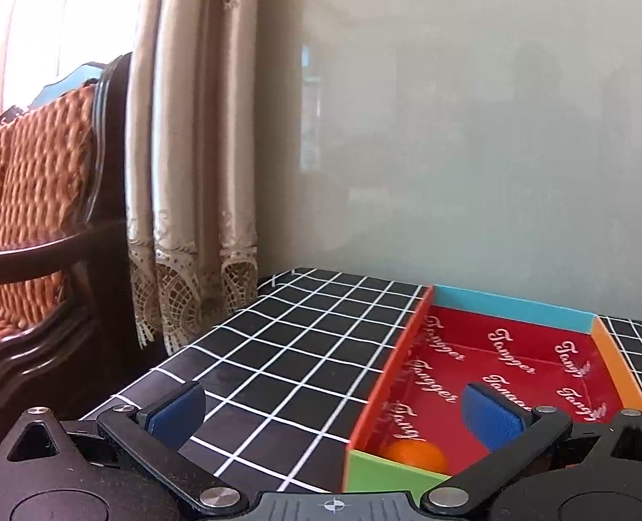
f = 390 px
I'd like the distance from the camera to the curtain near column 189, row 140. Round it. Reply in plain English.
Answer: 21 in or so.
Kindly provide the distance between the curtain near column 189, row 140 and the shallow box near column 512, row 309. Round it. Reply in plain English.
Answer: roughly 19 in
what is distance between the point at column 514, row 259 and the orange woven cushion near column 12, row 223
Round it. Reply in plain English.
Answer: About 41 in, straight-line.
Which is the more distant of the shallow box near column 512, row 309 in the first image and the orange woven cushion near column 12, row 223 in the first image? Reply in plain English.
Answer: The orange woven cushion is farther.
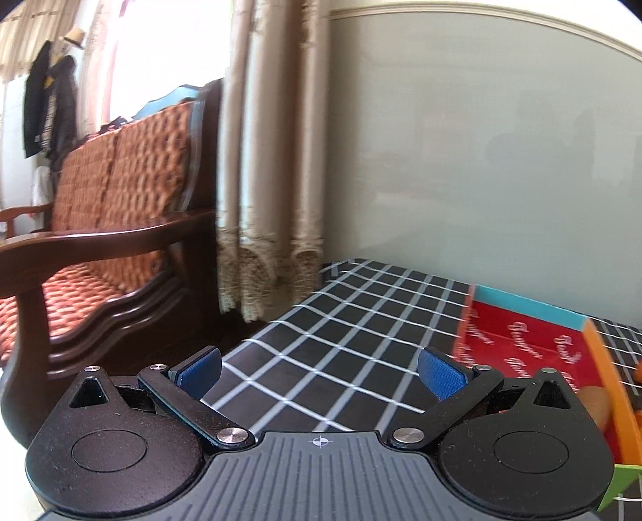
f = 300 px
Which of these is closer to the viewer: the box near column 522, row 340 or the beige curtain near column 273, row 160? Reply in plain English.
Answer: The box is the nearer one.
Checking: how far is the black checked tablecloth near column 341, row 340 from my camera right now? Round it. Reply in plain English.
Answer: 12 in from the camera.
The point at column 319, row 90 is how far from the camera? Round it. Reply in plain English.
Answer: Maybe 19 in.
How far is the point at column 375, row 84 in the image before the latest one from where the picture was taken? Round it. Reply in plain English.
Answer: About 21 in.
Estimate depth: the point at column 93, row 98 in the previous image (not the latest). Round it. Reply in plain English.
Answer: Close to 24 in.
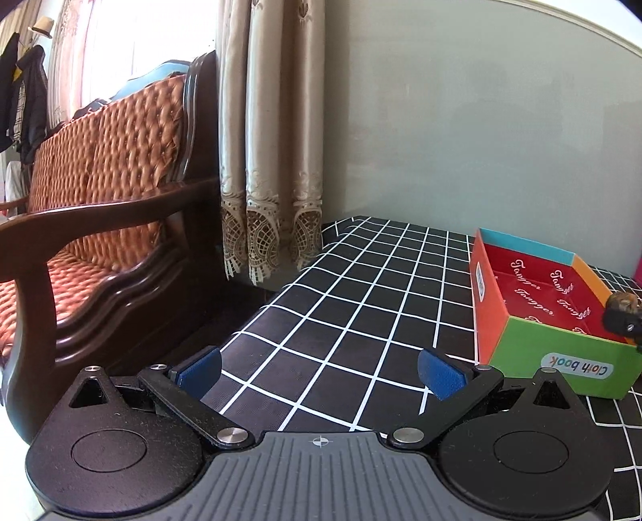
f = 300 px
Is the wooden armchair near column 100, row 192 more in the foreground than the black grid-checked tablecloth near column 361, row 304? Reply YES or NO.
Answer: NO
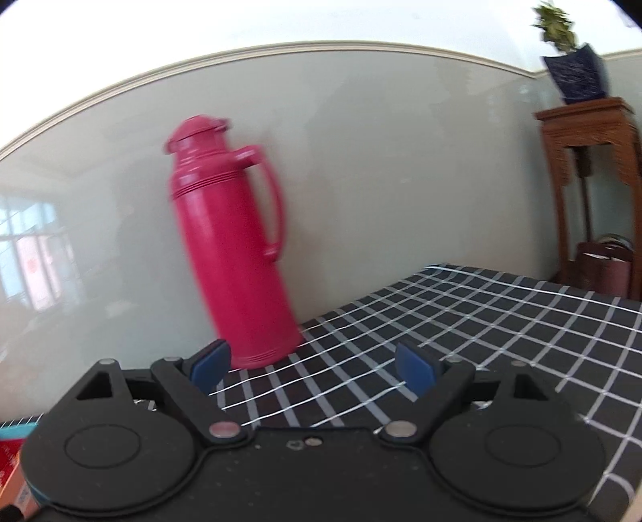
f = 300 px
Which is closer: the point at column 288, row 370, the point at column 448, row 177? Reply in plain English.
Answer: Pretty sure it's the point at column 288, row 370.
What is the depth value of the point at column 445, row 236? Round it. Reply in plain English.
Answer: Roughly 26 in from the viewpoint.
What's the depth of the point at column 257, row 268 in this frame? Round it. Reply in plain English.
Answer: Close to 16 in.
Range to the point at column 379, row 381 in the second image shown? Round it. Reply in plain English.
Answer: Around 10 in.
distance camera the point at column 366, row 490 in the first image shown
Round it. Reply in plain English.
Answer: Approximately 6 in.
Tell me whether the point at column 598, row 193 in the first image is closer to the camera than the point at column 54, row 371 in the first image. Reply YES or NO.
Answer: YES
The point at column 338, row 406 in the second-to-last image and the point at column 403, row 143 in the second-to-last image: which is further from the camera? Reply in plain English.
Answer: The point at column 403, row 143 in the second-to-last image is deeper.
